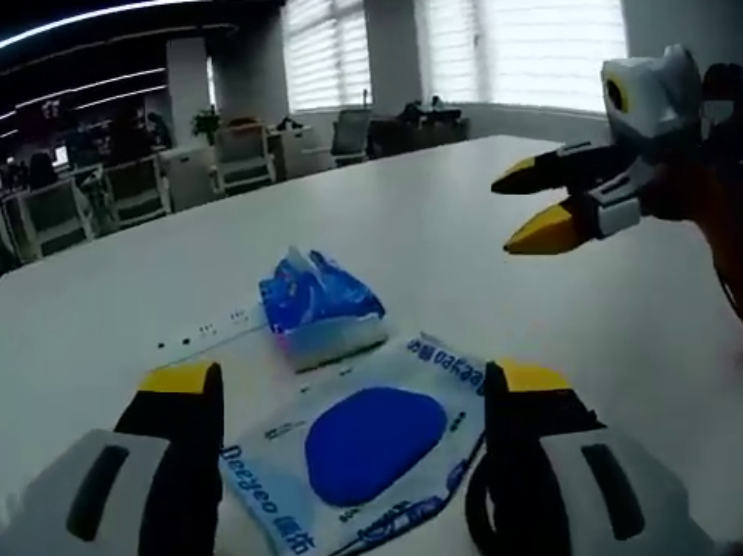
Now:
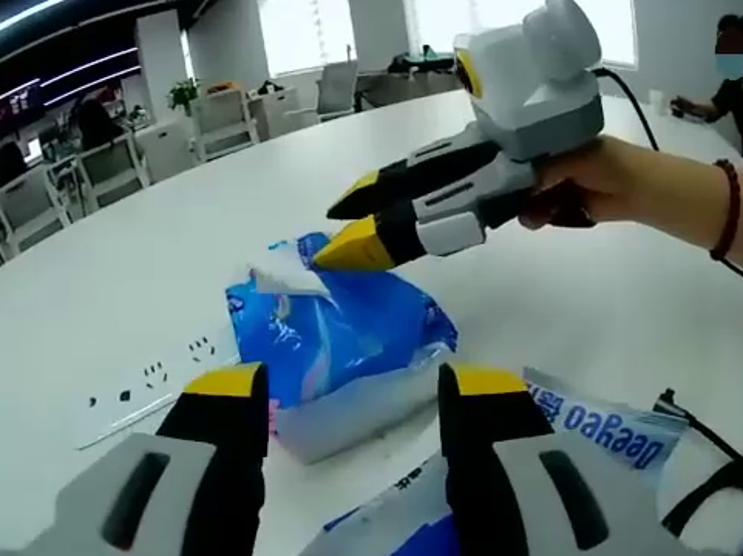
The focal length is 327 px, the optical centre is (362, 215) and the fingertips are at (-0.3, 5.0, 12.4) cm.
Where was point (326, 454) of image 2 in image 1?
[308, 368]
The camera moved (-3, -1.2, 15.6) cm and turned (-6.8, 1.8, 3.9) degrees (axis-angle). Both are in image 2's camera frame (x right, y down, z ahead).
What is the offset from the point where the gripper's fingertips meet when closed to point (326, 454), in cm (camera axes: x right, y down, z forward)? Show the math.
Match in image 1: (308, 368)
Lens distortion: too large to triangulate
Depth by eye ≈ 13.4 cm
Right of the camera ≈ -1.8 cm
Down from the camera ≈ 12.2 cm
From the fingertips = (right, down, depth) - fingertips = (-1.8, 12.2, 13.4) - (-0.3, 5.0, 12.4) = (-1.5, 7.2, 1.0) cm
Between the fingers? no
